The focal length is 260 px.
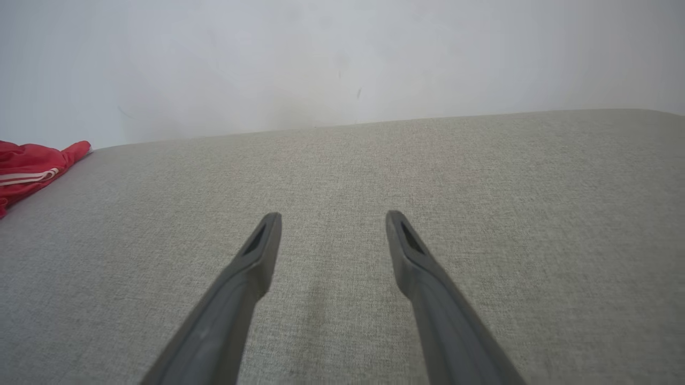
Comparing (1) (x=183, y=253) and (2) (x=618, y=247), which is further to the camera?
(1) (x=183, y=253)

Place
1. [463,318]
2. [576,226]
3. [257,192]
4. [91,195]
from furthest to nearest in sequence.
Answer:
1. [91,195]
2. [257,192]
3. [576,226]
4. [463,318]

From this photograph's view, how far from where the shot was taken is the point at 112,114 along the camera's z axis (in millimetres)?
614

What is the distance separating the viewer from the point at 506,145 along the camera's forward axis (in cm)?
26.3

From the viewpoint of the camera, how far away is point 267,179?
0.880ft

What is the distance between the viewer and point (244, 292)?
77 millimetres

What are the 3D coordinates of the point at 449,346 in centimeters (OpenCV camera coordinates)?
(2.5, 3.2, 6.2)

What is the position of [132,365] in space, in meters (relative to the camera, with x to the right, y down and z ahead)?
(-0.127, 0.092, 0.149)

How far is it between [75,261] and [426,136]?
0.37m

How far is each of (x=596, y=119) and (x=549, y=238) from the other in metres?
0.24

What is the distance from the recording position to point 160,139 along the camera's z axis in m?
0.64

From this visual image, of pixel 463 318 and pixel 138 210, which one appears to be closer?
pixel 463 318

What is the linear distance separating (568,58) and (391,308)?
520 mm

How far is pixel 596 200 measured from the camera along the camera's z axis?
18.8 cm

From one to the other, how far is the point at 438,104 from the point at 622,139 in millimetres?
293

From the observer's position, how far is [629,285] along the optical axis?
0.14 m

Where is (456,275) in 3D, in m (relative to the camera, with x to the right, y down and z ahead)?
(0.068, 0.038, 0.159)

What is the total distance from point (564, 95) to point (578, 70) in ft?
0.14

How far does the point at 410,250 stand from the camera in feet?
0.29

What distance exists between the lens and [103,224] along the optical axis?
24.9 centimetres

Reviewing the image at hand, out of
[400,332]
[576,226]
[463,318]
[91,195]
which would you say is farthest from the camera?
[91,195]

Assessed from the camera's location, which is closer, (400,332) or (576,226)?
(400,332)

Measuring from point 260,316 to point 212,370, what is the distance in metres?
0.11
